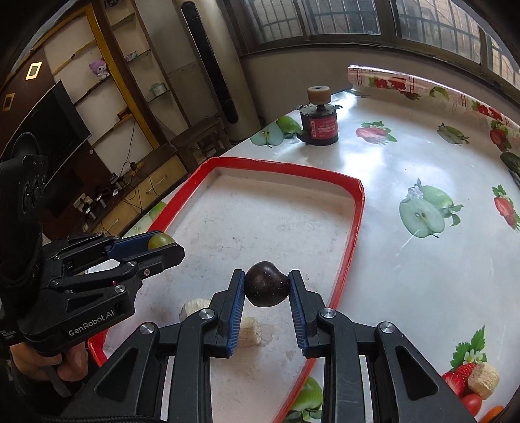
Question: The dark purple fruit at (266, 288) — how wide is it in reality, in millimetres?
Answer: 27 millimetres.

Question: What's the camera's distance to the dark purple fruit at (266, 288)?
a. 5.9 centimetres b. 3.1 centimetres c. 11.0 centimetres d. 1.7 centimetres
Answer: c

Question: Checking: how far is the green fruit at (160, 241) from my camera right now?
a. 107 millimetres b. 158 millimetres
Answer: b

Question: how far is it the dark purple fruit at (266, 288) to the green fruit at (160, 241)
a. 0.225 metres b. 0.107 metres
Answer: b

